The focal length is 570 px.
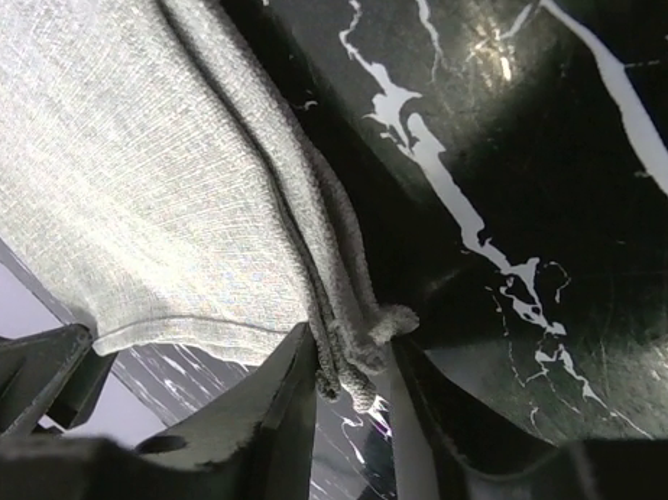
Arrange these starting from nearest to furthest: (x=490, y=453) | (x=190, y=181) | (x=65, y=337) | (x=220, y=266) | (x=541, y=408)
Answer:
1. (x=490, y=453)
2. (x=541, y=408)
3. (x=190, y=181)
4. (x=220, y=266)
5. (x=65, y=337)

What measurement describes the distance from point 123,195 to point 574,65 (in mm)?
163

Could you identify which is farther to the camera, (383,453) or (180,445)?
(383,453)

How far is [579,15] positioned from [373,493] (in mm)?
256

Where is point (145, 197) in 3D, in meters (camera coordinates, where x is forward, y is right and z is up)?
(0.185, -0.060, 0.017)

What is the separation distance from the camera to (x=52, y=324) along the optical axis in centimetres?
67.2

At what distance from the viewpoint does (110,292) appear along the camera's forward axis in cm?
28.0

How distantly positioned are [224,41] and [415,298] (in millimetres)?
67

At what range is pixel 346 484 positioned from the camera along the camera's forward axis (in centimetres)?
29.9

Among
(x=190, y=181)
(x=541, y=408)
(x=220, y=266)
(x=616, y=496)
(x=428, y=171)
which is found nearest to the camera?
(x=616, y=496)

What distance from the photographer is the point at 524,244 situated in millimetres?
96

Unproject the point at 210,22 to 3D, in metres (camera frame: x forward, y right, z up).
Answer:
(0.104, -0.022, 0.041)

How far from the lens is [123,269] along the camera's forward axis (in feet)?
0.86

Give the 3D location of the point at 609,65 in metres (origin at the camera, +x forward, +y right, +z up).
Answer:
(0.067, 0.033, 0.022)

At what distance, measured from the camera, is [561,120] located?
0.08 metres

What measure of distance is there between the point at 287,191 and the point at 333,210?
0.038ft

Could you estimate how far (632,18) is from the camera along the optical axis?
2.45 inches

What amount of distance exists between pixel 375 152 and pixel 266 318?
0.306 ft

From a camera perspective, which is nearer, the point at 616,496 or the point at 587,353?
the point at 616,496

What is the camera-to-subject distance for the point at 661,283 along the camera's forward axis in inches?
3.26

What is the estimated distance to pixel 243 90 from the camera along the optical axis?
0.366ft

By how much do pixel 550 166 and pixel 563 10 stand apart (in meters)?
0.02

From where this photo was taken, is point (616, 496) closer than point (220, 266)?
Yes
